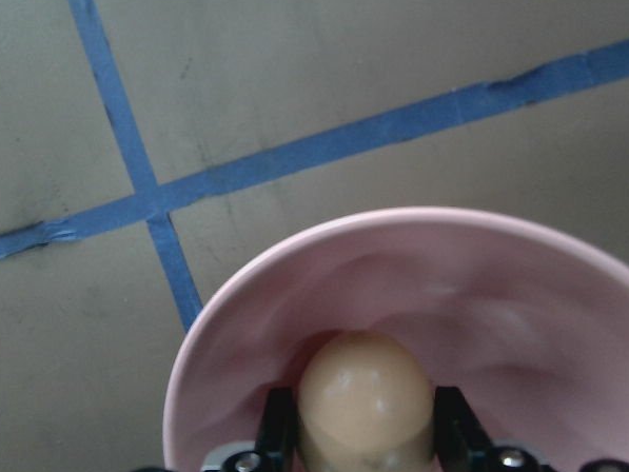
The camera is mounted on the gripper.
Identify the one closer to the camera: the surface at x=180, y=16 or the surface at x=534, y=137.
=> the surface at x=534, y=137
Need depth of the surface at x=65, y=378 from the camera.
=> 8 in
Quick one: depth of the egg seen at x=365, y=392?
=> 5 in
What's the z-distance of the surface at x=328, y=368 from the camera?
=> 6 in
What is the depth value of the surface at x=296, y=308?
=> 6 in
